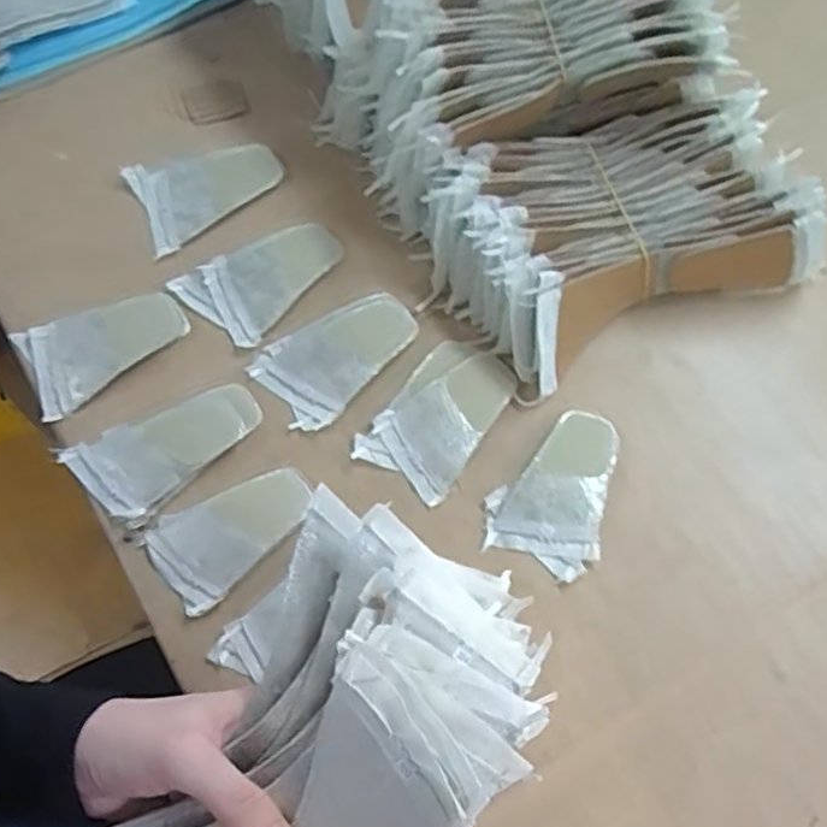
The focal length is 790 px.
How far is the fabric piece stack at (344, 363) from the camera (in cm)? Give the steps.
Opposite edges: (290, 428), (409, 310)
Real size ≈ 10.3 cm
Size in pixels = √((409 − 290)² + (428 − 310)²) = 168 px
Distance from the camera = focal length × real size ÷ size in pixels = 790 × 10.3 ÷ 168 = 48.4 cm
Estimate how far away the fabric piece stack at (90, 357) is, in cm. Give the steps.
Opposite edges: (29, 380), (187, 317)
Real size ≈ 10.5 cm
Size in pixels = √((187 − 29)² + (380 − 317)²) = 170 px
Distance from the camera = focal length × real size ÷ size in pixels = 790 × 10.5 ÷ 170 = 48.8 cm
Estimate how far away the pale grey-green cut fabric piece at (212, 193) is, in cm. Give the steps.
Opposite edges: (144, 214), (277, 157)
Real size ≈ 9.7 cm
Size in pixels = √((277 − 144)² + (214 − 157)²) = 145 px
Distance from the camera = focal length × real size ÷ size in pixels = 790 × 9.7 ÷ 145 = 52.8 cm
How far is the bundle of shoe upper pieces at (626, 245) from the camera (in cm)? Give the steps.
Opposite edges: (429, 301), (767, 146)
Real size ≈ 23.3 cm
Size in pixels = √((767 − 429)² + (301 − 146)²) = 372 px
Distance from the camera = focal length × real size ÷ size in pixels = 790 × 23.3 ÷ 372 = 49.5 cm
